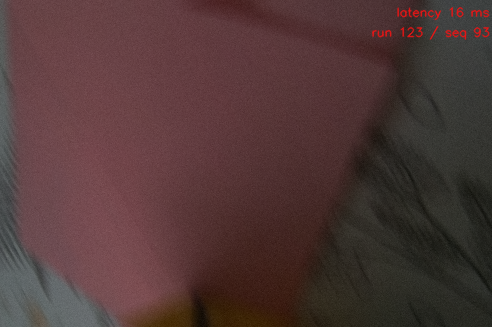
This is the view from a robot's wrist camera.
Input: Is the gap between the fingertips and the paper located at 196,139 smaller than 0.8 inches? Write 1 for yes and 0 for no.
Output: 0
